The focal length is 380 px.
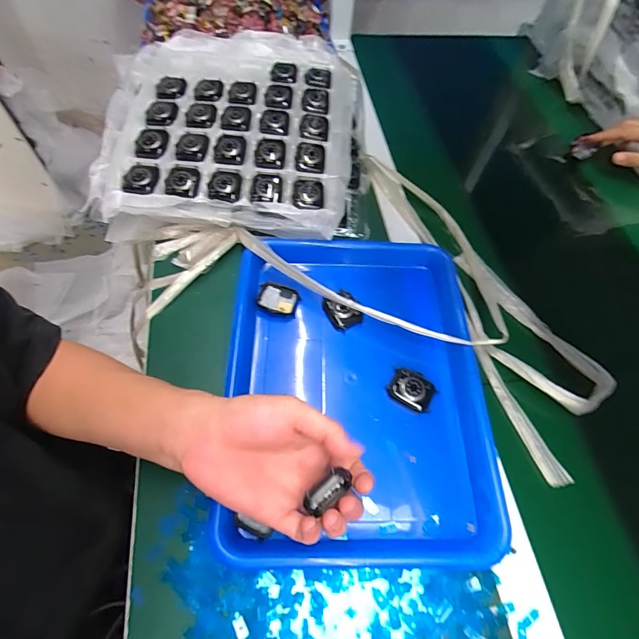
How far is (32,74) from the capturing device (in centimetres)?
112.4

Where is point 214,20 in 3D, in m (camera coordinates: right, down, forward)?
(-0.178, -0.506, 0.649)

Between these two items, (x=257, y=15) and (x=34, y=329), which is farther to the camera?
(x=257, y=15)

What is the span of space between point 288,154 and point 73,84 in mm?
1333

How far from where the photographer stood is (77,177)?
130.1cm

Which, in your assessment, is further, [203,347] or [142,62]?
[142,62]

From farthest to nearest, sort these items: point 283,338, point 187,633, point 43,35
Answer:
1. point 43,35
2. point 283,338
3. point 187,633

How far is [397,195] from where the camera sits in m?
0.552

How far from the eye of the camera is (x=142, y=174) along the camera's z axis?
0.447 m

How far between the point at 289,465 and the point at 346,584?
12.3 cm

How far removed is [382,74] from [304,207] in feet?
2.097

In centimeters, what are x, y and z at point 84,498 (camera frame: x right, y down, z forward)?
(-20.2, 15.4, 33.1)

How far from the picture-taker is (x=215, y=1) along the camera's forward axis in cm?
65.8

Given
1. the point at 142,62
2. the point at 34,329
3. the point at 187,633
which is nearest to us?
the point at 187,633

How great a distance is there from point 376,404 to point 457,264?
0.745ft

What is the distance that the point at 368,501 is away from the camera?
0.349 meters

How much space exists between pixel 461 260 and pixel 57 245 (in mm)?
1418

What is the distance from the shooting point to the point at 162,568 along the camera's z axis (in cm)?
31.8

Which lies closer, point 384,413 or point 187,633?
point 187,633

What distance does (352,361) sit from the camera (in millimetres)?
414

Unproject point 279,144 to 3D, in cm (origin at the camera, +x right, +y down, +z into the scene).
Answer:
(-5.1, -21.9, 48.1)

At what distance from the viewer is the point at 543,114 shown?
75.3cm

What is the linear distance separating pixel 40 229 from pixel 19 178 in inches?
7.33
